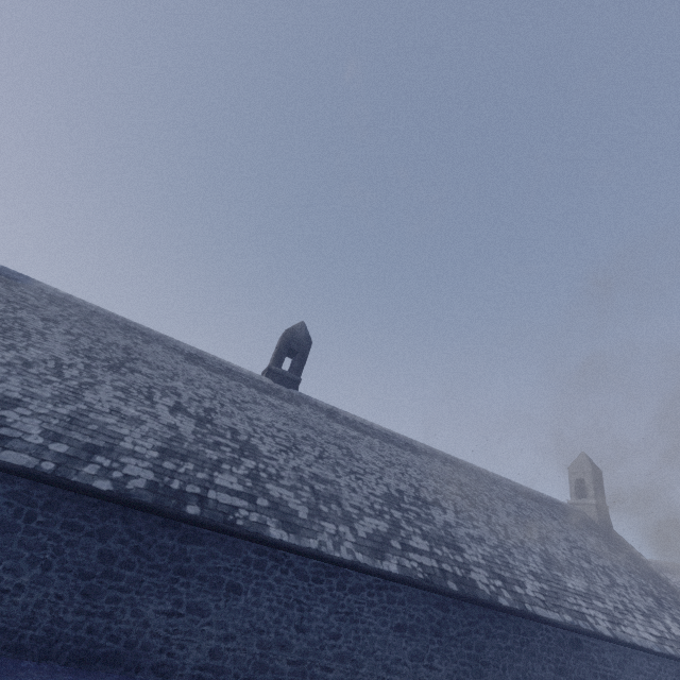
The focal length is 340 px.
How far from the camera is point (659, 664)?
12.6 metres

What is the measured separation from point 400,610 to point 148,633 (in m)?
6.23

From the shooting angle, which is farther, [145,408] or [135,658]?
[145,408]

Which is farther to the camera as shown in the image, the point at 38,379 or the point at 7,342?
the point at 7,342

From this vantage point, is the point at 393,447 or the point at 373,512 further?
the point at 393,447

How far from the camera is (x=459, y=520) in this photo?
1386 cm

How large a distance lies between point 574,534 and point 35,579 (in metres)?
22.7

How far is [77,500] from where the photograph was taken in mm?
7328

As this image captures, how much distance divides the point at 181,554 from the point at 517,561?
12445mm

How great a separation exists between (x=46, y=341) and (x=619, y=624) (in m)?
22.8

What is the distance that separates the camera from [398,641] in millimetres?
9055

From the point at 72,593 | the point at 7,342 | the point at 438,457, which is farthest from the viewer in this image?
the point at 438,457

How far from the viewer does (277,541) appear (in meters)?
8.51

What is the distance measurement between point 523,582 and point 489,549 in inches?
53.6

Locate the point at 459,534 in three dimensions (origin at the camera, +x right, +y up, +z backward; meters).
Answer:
(4.52, -7.37, -12.84)

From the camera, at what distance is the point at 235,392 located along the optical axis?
1445 cm

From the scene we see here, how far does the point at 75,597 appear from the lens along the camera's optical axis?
679 centimetres

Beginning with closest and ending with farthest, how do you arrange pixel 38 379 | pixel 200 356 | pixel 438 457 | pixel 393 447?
pixel 38 379
pixel 200 356
pixel 393 447
pixel 438 457

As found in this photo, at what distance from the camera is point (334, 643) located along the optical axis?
27.6 feet

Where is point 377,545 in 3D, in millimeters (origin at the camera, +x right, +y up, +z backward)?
(1128, -6146, -10164)

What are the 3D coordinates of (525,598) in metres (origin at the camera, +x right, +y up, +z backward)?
(6.22, -8.68, -11.41)

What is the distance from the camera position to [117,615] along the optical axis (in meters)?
6.95

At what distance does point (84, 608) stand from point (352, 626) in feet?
19.9
